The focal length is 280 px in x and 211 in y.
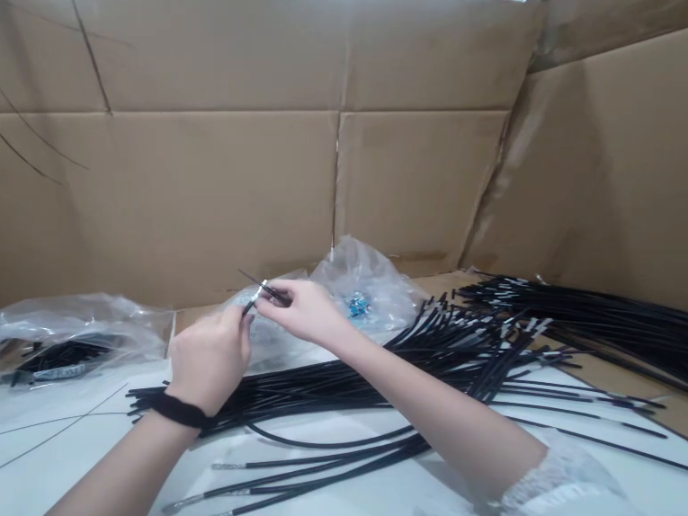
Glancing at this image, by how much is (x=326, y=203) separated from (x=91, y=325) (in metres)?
0.479

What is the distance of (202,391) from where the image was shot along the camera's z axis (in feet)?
0.628

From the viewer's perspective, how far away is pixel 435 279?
30.56 inches

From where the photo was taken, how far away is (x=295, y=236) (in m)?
0.587

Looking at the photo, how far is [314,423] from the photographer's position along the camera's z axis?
0.973 ft

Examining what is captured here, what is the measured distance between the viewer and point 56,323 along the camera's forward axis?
0.269 meters

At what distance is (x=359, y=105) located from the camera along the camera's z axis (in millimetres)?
529

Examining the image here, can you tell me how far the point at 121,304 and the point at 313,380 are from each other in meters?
0.333

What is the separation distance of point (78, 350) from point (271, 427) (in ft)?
1.162

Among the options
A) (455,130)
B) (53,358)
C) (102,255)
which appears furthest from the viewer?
(455,130)

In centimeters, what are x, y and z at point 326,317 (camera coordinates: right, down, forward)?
(-1.5, 7.0, 24.9)

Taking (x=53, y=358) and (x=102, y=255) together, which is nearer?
(x=53, y=358)

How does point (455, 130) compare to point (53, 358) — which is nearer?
point (53, 358)

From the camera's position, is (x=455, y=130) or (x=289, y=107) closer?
(x=289, y=107)

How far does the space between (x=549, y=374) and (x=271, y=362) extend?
0.372 meters

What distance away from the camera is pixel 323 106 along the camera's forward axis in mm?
505

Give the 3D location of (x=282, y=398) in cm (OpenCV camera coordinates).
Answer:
(-6.9, 21.9, 30.8)

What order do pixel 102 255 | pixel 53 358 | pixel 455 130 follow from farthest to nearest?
pixel 455 130
pixel 102 255
pixel 53 358

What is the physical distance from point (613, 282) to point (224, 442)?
2.278 ft

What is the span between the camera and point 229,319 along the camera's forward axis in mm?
229

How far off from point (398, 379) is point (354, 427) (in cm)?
13.8

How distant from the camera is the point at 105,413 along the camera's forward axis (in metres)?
0.272

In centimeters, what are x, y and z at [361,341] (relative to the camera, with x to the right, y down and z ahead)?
(1.5, 9.6, 24.8)
